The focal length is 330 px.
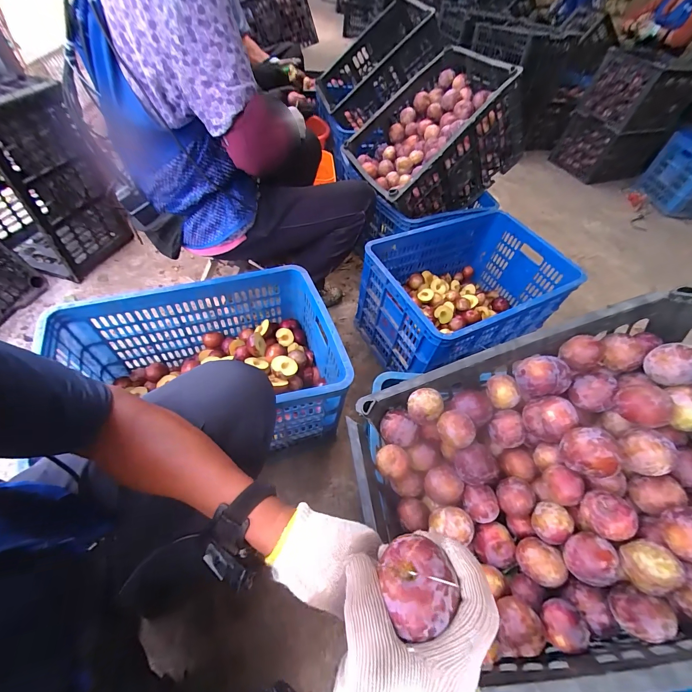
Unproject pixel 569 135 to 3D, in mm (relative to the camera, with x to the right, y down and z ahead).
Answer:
(1376, -1297, 2002)

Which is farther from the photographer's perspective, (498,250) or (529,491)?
(498,250)

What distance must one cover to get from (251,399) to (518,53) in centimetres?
225.1

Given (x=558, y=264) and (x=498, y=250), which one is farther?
(x=498, y=250)

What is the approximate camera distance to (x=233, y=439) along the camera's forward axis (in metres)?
0.484

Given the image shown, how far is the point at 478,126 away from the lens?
93.2 cm

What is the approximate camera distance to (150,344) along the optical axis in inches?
32.19

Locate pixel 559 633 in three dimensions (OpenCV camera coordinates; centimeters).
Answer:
(24.0, 32.4, 35.9)

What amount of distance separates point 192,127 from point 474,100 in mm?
865

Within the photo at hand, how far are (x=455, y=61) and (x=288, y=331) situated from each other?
1.021m

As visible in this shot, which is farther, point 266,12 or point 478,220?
point 266,12

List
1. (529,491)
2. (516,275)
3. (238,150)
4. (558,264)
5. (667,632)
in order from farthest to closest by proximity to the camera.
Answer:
(516,275) → (558,264) → (238,150) → (529,491) → (667,632)

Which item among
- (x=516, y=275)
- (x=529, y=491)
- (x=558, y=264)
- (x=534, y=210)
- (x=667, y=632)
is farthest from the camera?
(x=534, y=210)

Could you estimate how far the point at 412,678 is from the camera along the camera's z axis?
20.5cm

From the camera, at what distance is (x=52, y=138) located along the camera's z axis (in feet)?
3.020

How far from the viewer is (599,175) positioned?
1.971 meters

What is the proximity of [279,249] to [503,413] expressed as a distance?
698 mm

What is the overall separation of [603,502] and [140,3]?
91.6 cm

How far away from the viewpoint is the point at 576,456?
39.0cm

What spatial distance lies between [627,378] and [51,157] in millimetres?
1486

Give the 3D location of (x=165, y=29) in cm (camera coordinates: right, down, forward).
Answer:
(-26.9, -47.1, 49.3)

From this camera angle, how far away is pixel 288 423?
68.9 cm

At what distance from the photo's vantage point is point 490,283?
1.176 m
